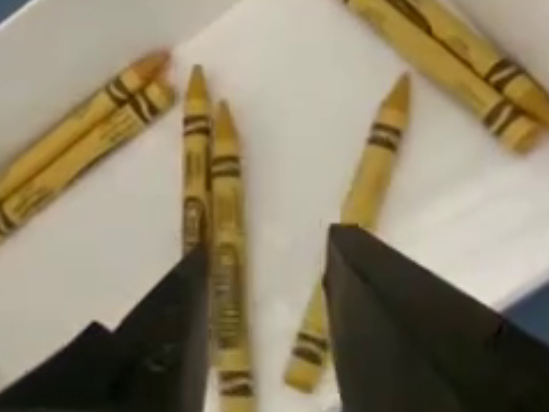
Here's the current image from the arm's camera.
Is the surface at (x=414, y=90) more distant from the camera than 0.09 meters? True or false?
True.
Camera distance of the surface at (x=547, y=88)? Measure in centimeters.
20.4
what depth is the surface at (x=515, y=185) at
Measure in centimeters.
20.7
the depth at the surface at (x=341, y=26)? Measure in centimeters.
23.0
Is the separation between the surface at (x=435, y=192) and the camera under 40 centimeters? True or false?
True.
